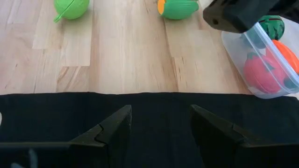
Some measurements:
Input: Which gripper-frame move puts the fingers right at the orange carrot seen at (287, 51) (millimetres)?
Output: right by 206 mm, then up by 23 mm, then forward by 143 mm
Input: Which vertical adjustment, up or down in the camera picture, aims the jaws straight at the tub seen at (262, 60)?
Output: up
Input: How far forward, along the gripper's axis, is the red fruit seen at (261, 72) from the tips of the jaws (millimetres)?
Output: approximately 127 mm
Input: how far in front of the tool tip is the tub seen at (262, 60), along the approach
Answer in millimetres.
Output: approximately 125 mm
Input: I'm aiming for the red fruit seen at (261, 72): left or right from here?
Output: right
